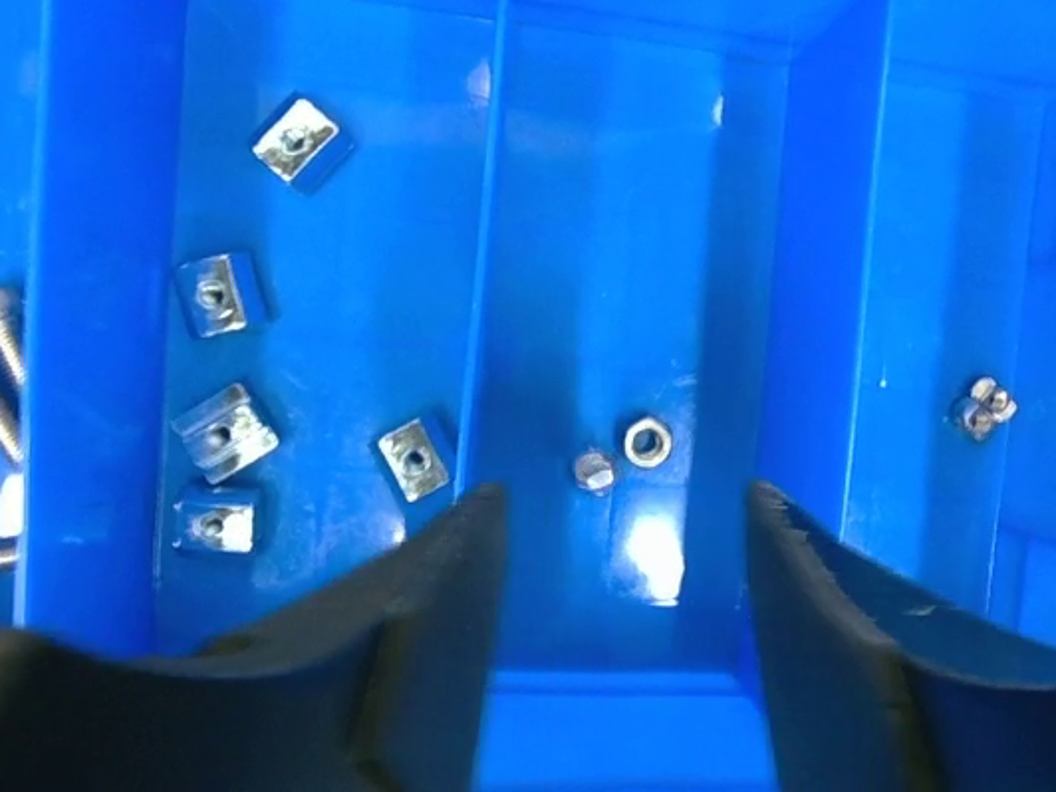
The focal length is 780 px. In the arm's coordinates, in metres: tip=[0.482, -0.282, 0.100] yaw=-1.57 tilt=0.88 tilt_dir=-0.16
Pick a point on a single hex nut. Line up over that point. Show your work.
Single hex nut: at (646, 441)
Going straight down, the gripper lands at: (580, 468)
Error right in the picture ~ 0.019 m
Error up in the picture ~ 0.007 m
Picture right, in the arm's axes = (cos(yaw), sin(yaw)) = (cos(-1.57), sin(-1.57)) = (0.001, -1.000)
Picture up, in the arm's axes = (-sin(yaw), cos(yaw)) = (1.000, 0.001)
Move = error right * picture right + error up * picture up = 0.019 * (0.001, -1.000) + 0.007 * (1.000, 0.001) = (0.007, -0.019) m
Goal = tip + move = (0.482, -0.282) + (0.007, -0.019) = (0.489, -0.301) m
Distance to move = sqrt(0.007**2 + (-0.019)**2) = 0.02025 m
Lined up before the move (within 0.02 m)? 0.02025 >= 0.02, so no
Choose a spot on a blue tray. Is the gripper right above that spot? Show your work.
Blue tray: at (826, 223)
Going straight down, the gripper lands at: (580, 468)
Error right in the picture ~ 0.056 m
Error up in the picture ~ 0.061 m
Picture right, in the arm's axes = (cos(yaw), sin(yaw)) = (cos(-1.57), sin(-1.57)) = (0.001, -1.000)
Picture up, in the arm's axes = (-sin(yaw), cos(yaw)) = (1.000, 0.001)
Move = error right * picture right + error up * picture up = 0.056 * (0.001, -1.000) + 0.061 * (1.000, 0.001) = (0.061, -0.056) m
Goal = tip + move = (0.482, -0.282) + (0.061, -0.056) = (0.543, -0.338) m
Distance to move = sqrt(0.061**2 + (-0.056)**2) = 0.083 m
Lined up (within 0.02 m)? 0.083 >= 0.02, so no
